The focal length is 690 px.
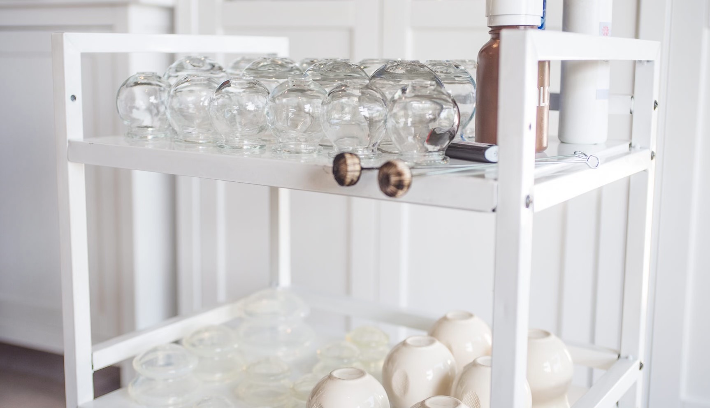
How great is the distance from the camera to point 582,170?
29.0 inches

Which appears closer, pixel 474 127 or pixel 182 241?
pixel 474 127

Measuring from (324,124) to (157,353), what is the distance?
507 mm

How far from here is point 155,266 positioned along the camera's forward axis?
189 cm

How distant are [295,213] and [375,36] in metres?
0.51

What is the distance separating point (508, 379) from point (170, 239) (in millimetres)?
1489

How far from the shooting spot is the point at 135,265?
71.7 inches

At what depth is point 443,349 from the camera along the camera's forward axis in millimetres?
939

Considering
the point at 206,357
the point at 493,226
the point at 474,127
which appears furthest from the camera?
the point at 493,226

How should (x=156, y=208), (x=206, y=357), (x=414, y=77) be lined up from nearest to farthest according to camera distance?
(x=414, y=77), (x=206, y=357), (x=156, y=208)

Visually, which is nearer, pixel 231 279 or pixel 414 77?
pixel 414 77

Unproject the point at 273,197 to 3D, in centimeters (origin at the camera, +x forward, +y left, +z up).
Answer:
(137, 16, 1)

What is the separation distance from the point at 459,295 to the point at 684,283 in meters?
0.49

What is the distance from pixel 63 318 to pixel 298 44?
3.25 feet

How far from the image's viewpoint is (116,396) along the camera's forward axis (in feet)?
3.36

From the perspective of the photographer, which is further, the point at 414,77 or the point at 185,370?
the point at 185,370

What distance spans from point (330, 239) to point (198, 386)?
78 cm

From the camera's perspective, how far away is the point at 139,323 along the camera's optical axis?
72.7 inches

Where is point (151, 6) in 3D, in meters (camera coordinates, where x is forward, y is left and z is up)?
(1.76, 0.52, 0.50)

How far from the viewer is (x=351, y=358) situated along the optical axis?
1.13 metres

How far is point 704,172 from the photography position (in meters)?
1.37

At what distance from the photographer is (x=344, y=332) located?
4.39 ft

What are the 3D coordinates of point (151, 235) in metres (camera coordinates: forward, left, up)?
(1.87, 0.55, -0.09)
